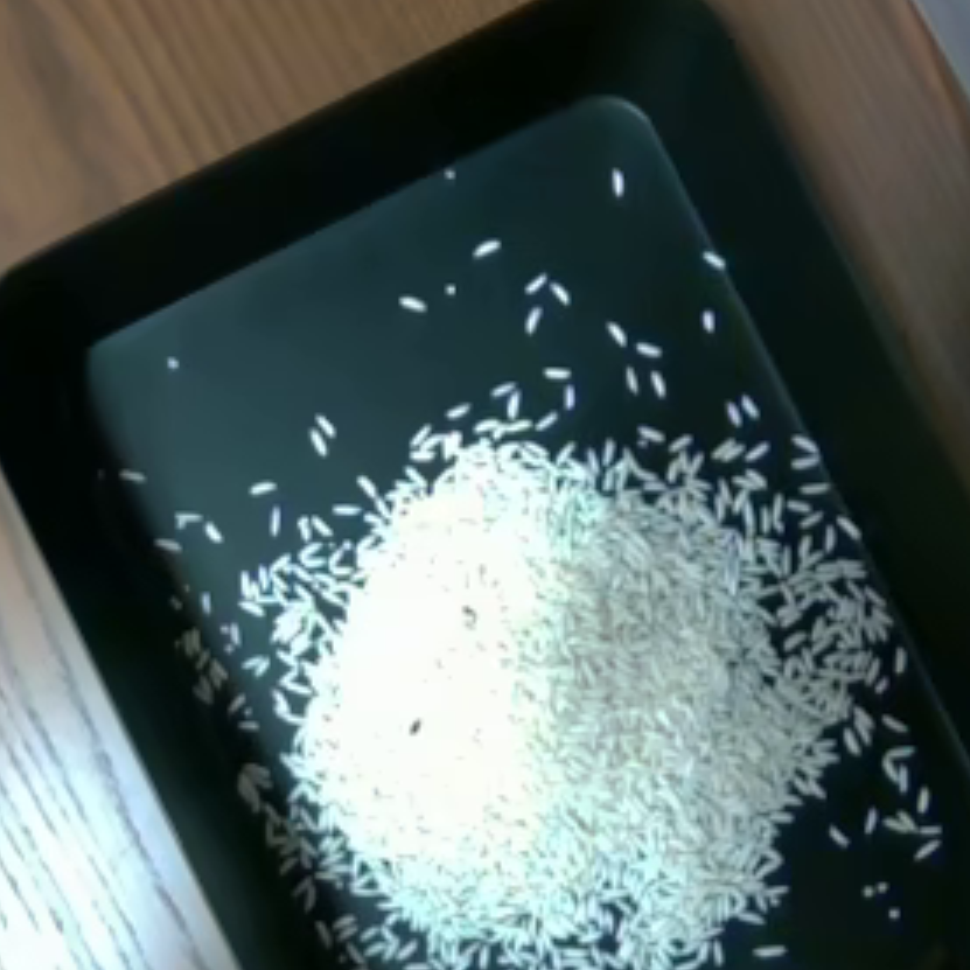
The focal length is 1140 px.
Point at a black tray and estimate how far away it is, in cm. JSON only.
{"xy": [47, 369], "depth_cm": 28.1}
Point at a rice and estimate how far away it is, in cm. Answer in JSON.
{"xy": [572, 740], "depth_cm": 28.2}
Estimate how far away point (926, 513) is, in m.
0.263
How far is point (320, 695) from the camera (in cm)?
28.5
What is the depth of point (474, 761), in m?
0.283
